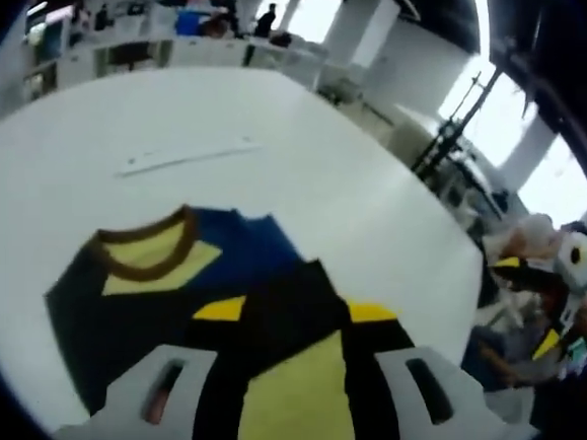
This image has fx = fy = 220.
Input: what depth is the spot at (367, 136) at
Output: 26.5 in
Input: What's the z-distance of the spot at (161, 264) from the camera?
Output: 7.9 in
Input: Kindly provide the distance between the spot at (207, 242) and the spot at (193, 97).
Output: 17.4 in
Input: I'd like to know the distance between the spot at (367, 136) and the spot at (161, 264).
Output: 27.7 in
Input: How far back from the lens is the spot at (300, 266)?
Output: 10.1 in
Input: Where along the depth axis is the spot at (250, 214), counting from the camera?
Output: 11.6 in
